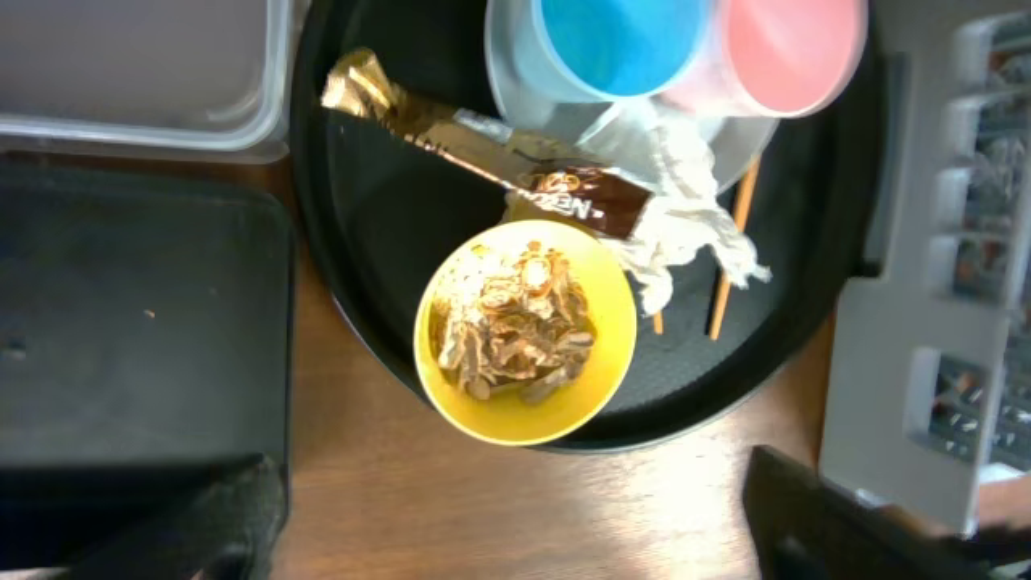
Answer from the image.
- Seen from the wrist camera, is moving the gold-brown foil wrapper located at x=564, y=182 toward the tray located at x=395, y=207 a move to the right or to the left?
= left
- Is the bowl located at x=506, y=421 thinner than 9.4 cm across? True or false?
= false
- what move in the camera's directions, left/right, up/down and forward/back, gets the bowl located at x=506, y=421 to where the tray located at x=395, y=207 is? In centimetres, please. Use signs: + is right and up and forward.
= -6.1, +11.9, -0.2
